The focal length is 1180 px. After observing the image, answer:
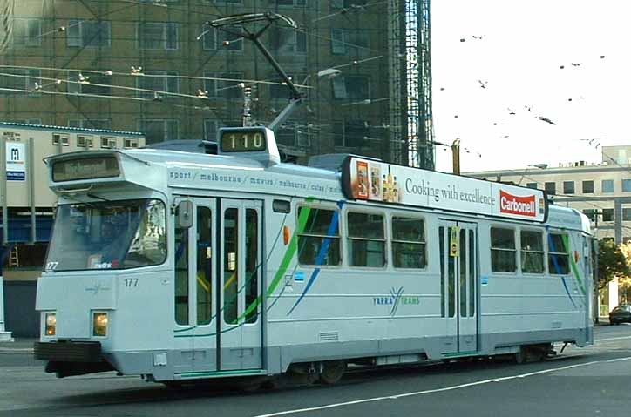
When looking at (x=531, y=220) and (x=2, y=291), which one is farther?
(x=2, y=291)

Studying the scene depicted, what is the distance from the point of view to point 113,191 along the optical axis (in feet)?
46.1

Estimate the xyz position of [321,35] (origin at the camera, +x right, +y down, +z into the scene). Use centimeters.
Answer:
(26, -807, 5478)

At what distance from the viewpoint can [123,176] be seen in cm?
1375

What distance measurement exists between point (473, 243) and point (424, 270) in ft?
5.68

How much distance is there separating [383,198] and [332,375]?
8.78 ft

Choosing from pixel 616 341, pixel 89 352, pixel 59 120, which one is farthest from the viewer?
pixel 59 120

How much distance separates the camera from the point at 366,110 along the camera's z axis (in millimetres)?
55656

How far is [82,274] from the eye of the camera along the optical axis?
13.7 m

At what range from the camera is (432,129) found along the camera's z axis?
188 ft

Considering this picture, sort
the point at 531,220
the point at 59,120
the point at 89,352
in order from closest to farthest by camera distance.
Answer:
the point at 89,352
the point at 531,220
the point at 59,120

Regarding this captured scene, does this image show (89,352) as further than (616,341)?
No

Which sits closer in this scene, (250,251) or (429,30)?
(250,251)

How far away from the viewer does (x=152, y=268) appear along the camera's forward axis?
1360 centimetres

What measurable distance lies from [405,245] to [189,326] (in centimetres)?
476

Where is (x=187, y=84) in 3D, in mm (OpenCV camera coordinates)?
(-5870, -5690, 54156)

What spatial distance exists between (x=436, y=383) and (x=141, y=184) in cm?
571

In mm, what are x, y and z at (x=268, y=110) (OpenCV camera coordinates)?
(-2007, -4162, 49781)

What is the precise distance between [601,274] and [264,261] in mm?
60982

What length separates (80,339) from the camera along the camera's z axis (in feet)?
44.3

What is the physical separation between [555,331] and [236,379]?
894cm

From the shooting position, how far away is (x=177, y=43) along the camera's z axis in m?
53.6

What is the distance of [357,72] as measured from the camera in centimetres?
5556
